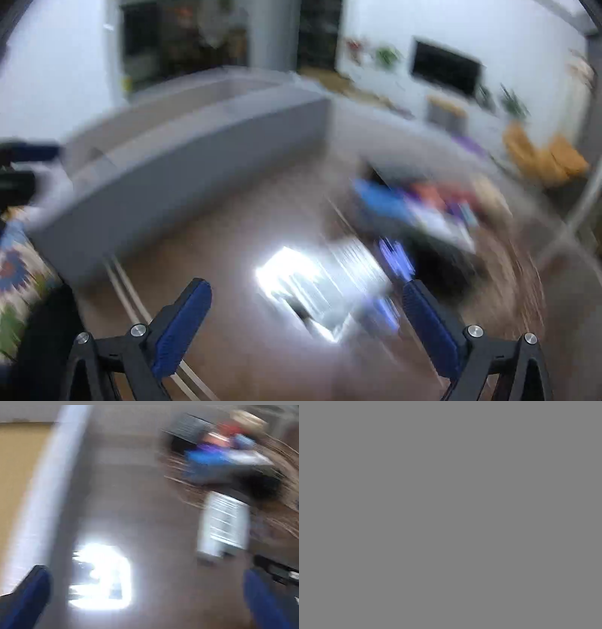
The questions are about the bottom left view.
Input: Do you know how wide the lamp glare at pixel 102,580 is? A rough figure will do. Reply in plain English.
Output: 62 millimetres or so.
Input: How far from the lamp glare at pixel 102,580 is the white box at pixel 223,529? A rough figure will do. Reply in plain English.
Output: 157 millimetres or so.
